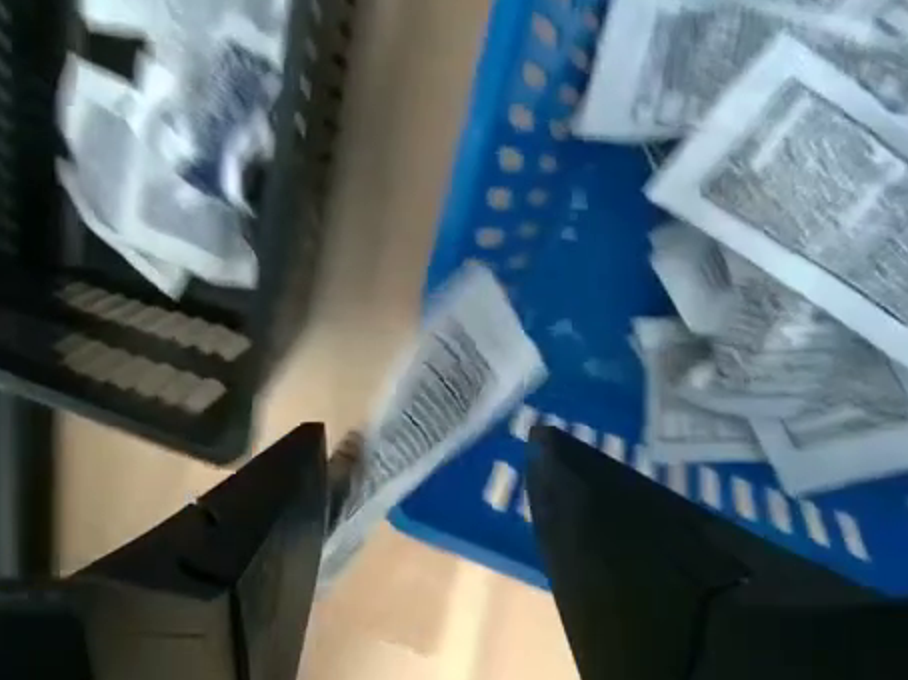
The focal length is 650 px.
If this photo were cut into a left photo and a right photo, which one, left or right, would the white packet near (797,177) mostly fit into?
Right.
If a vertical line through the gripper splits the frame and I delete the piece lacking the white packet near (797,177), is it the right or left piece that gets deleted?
Left.
